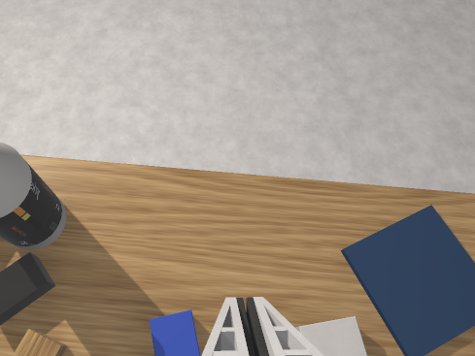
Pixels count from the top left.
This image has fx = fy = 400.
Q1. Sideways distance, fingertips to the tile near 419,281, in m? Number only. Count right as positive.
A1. 0.181

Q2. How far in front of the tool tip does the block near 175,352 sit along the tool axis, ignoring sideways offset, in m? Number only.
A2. 0.178

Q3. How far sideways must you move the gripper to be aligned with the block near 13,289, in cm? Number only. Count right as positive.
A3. -17.7

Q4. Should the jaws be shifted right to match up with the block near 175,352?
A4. No.

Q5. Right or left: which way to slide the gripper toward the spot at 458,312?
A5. right

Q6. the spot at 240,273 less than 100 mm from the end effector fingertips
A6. No.

